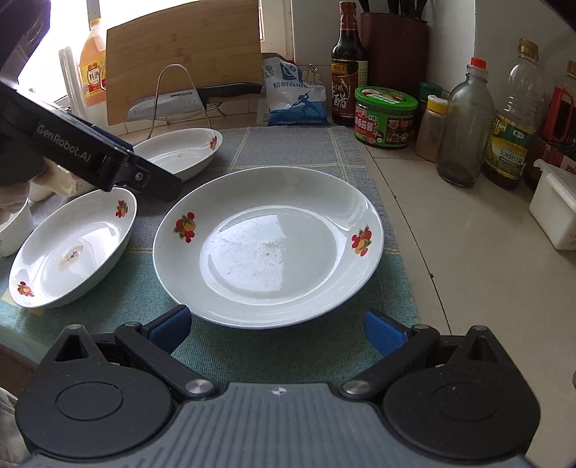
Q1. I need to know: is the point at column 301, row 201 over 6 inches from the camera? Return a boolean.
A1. true

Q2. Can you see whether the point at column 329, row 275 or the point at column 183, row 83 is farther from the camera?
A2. the point at column 183, row 83

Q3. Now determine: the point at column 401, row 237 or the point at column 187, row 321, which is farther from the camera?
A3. the point at column 401, row 237

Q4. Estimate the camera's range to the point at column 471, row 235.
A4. roughly 9.0 inches

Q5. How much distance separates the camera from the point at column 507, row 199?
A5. roughly 10.8 inches

